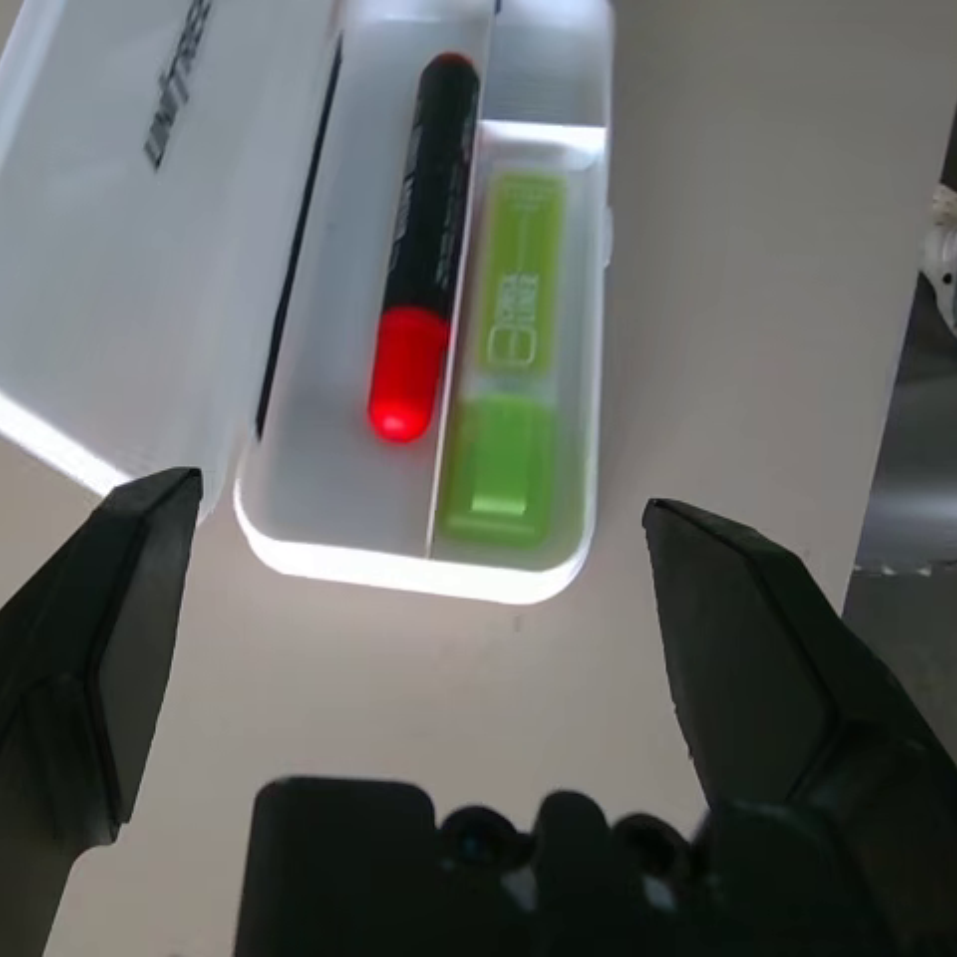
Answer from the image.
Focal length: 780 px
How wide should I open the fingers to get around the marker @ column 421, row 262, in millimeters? 18mm
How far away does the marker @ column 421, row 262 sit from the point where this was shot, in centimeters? 20.3cm
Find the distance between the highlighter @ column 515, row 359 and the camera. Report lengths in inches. 7.8in
